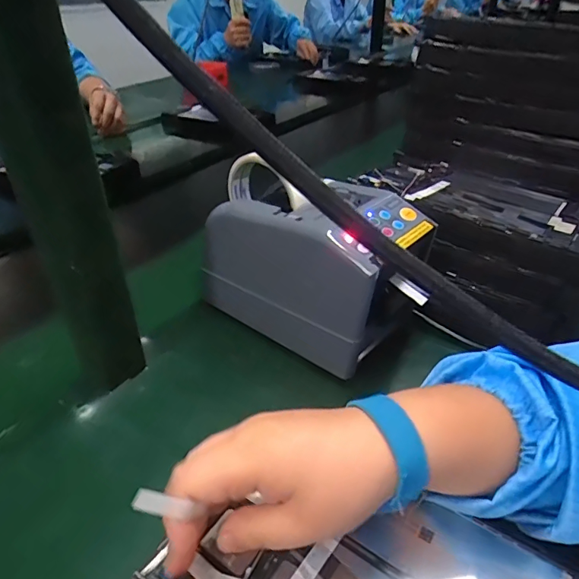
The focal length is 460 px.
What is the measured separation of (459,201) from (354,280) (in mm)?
193

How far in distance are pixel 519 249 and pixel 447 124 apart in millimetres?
302

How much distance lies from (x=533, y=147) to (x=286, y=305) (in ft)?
1.34

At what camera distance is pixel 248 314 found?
0.45m

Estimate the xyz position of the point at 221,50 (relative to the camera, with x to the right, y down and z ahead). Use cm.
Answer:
(-26.9, -94.5, 181.8)

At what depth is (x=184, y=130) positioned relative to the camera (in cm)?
116.4

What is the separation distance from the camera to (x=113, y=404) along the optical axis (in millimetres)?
380

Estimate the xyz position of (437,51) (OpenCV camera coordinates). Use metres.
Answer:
(0.198, -0.319, 0.615)

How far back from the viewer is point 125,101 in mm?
1755

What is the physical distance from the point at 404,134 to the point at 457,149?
8.1cm

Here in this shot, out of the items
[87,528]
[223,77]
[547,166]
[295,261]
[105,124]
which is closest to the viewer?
[87,528]

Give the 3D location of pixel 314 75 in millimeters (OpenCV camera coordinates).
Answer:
(94, -789, 1695)

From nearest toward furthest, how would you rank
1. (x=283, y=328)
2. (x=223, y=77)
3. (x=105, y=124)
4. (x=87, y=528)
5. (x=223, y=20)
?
(x=87, y=528)
(x=283, y=328)
(x=105, y=124)
(x=223, y=77)
(x=223, y=20)

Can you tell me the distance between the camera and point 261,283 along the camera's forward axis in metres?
0.42

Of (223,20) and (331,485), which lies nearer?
(331,485)

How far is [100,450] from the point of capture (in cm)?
33.5

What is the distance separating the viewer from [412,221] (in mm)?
382

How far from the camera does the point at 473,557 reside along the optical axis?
0.28 meters

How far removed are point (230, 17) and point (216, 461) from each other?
6.217 feet

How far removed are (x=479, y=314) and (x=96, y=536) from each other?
1.193 ft

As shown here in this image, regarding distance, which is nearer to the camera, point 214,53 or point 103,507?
point 103,507

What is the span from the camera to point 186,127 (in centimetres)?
117.2

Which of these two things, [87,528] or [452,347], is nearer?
[87,528]
